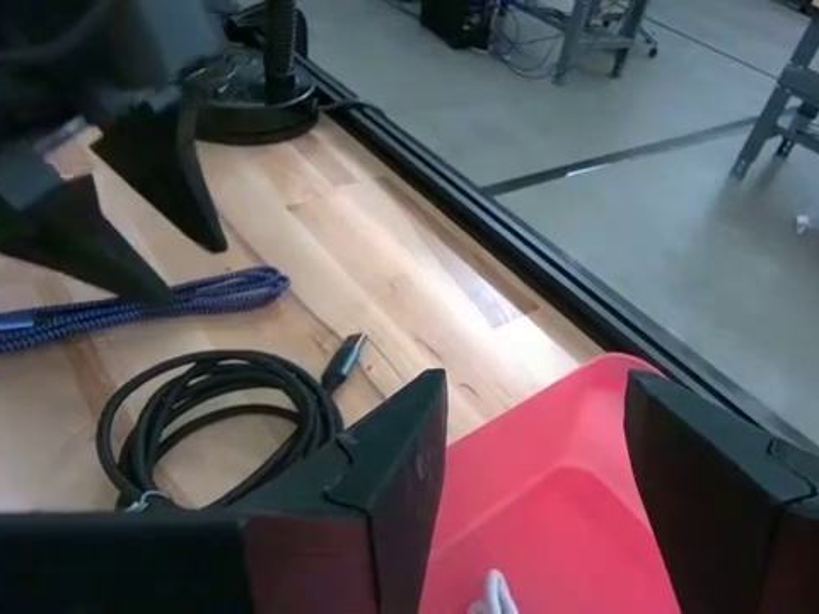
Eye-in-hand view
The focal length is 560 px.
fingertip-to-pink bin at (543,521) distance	15.6 cm
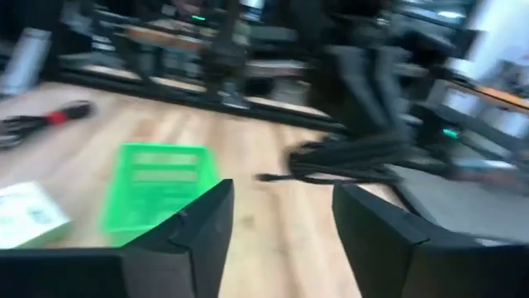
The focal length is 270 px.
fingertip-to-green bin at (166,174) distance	29.9 cm
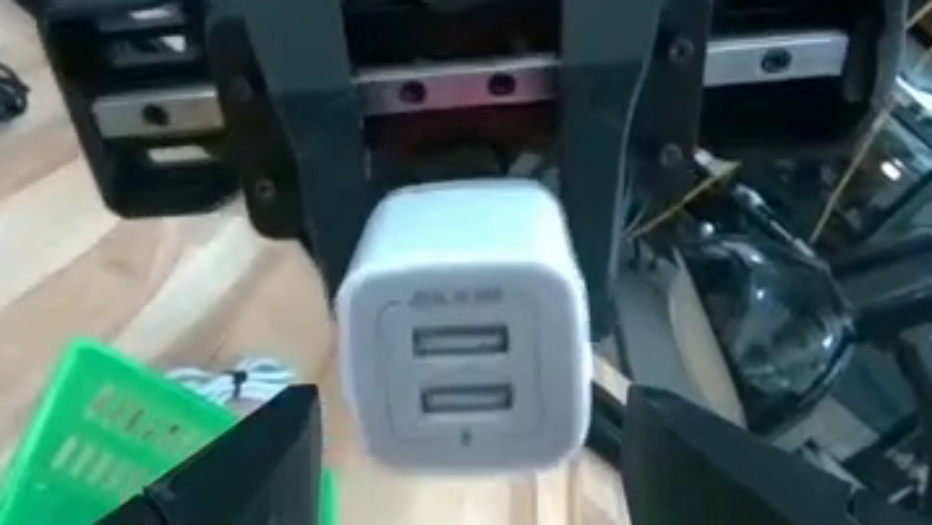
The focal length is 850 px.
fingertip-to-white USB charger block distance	1.8 cm
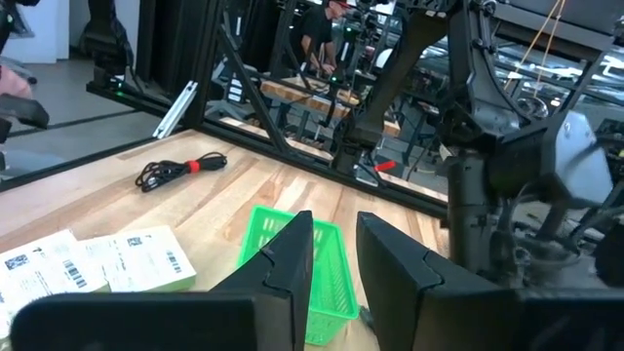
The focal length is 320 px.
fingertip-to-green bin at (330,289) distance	26.1 cm
